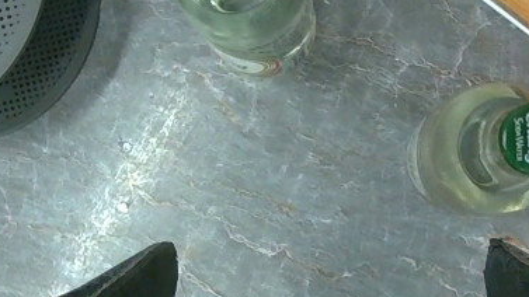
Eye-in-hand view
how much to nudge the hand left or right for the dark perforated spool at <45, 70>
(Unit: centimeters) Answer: I'd say 19.0 cm left.
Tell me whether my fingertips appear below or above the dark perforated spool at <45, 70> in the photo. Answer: In the photo, the fingertips are below the dark perforated spool at <45, 70>.
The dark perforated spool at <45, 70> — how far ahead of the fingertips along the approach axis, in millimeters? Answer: About 214 mm along the axis.
